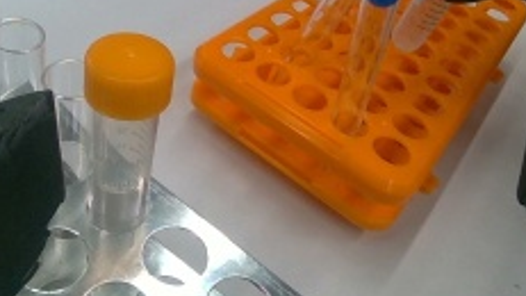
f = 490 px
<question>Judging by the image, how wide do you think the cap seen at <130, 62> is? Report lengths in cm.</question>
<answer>1.9</answer>
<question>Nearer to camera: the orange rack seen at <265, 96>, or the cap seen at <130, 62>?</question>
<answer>cap</answer>
